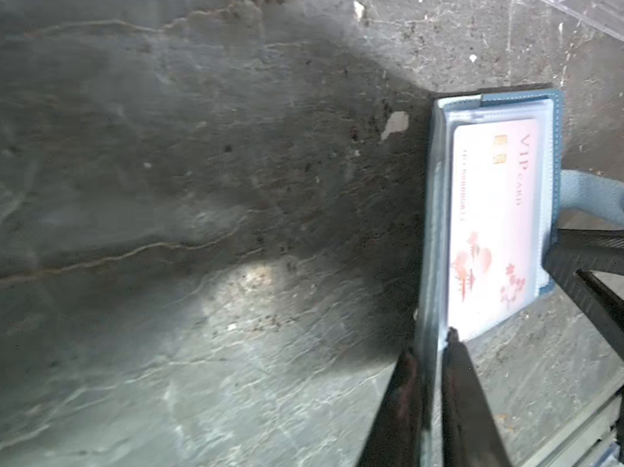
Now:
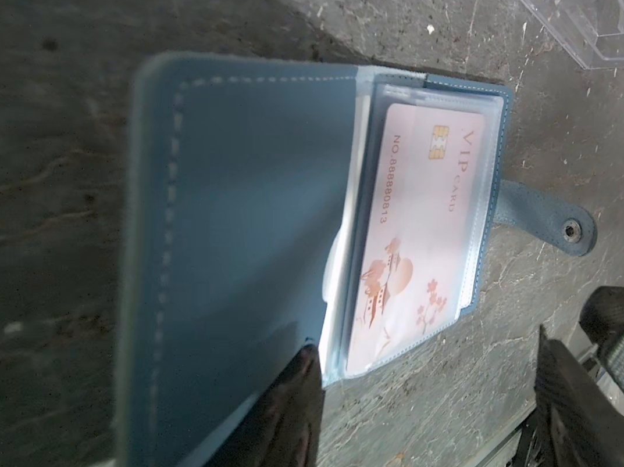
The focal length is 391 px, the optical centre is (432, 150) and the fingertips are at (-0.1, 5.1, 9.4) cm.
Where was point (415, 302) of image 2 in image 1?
[497, 284]
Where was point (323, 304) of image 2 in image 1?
[423, 291]
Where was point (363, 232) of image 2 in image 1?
[447, 230]
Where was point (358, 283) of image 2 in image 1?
[449, 270]
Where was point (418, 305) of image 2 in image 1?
[500, 286]
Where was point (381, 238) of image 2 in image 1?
[462, 233]
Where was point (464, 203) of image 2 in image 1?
[530, 196]
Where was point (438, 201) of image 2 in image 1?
[506, 197]
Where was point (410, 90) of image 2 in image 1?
[470, 112]
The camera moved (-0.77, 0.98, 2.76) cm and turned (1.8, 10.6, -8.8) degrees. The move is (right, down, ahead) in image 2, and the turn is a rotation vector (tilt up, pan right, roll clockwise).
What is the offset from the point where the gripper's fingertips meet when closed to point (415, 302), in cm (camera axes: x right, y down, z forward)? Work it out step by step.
In image 1: (497, 284)
Lens distortion: small, but non-square pixels can throw off triangulation
Estimated depth ≈ 15.2 cm
Right of the camera ≈ -0.7 cm
Down from the camera ≈ 5.6 cm
From the fingertips = (right, down, depth) − fingertips = (-0.7, 5.6, 15.2) − (-0.1, 5.1, 9.4) = (-0.6, 0.5, 5.8) cm
Would the fingertips close on that exact spot? no
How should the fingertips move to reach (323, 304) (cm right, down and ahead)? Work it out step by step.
In image 1: (423, 291)
Lens distortion: small
Without the rotation = (423, 291) rotated by (-1.8, -10.6, 8.8) degrees = (326, 300)
Parallax in y = 300 − 304 = -4 px, too small to triangulate
Estimated depth ≈ 11.5 cm
Right of the camera ≈ -3.2 cm
Down from the camera ≈ 4.2 cm
From the fingertips = (right, down, depth) − fingertips = (-3.2, 4.2, 11.5) − (-0.1, 5.1, 9.4) = (-3.1, -0.9, 2.1) cm
Would the fingertips close on that exact spot? no
